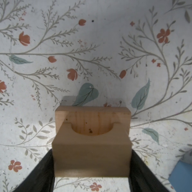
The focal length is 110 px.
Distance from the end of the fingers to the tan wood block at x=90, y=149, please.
About 2.0 centimetres.
